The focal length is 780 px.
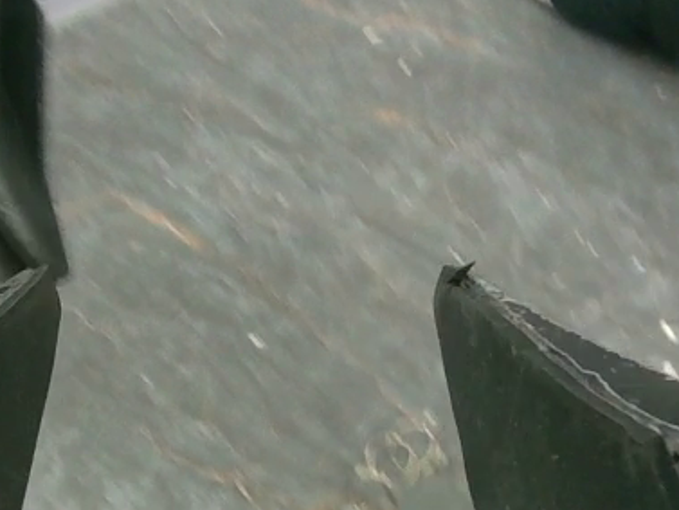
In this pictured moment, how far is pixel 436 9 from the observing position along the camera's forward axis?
0.630 meters

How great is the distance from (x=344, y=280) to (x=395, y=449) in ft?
0.354

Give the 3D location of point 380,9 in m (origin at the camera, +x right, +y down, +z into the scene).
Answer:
(0.033, -0.201, 0.634)

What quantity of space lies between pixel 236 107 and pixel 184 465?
27.4cm

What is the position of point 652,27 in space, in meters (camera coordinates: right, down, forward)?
(0.207, -0.152, 0.532)

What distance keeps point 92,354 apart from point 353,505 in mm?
172

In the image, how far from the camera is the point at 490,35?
0.607 metres

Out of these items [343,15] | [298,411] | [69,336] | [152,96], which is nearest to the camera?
[298,411]

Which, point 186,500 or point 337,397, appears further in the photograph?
point 337,397

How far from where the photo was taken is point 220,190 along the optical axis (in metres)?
0.521

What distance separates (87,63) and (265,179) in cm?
20.6

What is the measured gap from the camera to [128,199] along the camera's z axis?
1.704 feet

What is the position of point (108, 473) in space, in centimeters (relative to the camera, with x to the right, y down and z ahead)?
(-12.1, 11.3, 40.3)

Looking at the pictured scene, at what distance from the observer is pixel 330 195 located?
0.514 meters

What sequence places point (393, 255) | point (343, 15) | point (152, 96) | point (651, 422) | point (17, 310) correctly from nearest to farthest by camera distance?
point (651, 422) < point (17, 310) < point (393, 255) < point (152, 96) < point (343, 15)

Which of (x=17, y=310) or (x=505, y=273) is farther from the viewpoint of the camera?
(x=505, y=273)

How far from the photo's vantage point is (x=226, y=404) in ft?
1.396

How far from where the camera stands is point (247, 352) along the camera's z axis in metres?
0.445

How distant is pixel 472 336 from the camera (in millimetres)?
134

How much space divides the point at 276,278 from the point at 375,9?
0.906 feet

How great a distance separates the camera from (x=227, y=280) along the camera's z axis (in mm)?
475

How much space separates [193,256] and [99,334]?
7.5 centimetres

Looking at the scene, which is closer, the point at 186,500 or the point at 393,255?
the point at 186,500
